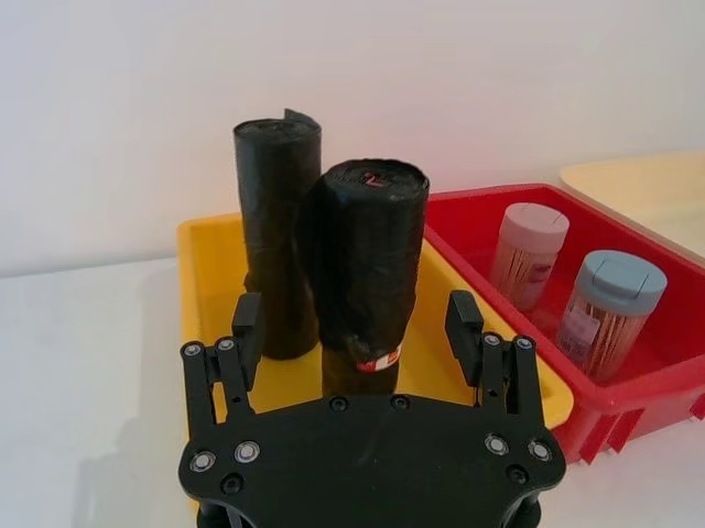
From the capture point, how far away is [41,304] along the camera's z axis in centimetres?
39.2

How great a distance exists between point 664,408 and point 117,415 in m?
0.38

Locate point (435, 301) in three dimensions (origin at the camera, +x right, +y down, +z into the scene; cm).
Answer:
(6.7, 2.9, 34.4)

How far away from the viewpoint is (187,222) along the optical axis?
0.38 meters

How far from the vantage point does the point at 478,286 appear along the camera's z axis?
0.32 metres

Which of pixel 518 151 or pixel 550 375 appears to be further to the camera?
pixel 518 151

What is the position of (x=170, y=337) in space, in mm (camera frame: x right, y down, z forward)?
(-157, 62, 375)

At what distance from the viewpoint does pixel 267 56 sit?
37.6 cm

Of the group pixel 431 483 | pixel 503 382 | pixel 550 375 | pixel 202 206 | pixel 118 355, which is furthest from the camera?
pixel 202 206

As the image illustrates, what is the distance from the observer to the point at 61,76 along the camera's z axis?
1.122ft

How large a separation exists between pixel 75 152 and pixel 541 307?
452 millimetres

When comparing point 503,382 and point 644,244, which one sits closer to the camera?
point 503,382

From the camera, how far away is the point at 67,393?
32.0cm

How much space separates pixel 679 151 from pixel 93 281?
0.77 meters

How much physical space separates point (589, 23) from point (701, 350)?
0.35m

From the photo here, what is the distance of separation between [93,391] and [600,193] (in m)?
0.60

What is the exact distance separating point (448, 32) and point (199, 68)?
233 mm

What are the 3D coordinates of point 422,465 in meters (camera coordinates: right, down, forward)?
(0.018, 0.050, 0.107)

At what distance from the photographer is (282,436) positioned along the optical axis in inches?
4.49

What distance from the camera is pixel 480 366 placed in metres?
0.15

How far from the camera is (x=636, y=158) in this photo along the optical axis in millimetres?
577

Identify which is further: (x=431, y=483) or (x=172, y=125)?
(x=172, y=125)

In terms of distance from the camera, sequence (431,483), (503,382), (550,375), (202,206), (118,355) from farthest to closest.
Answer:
(202,206), (118,355), (550,375), (503,382), (431,483)
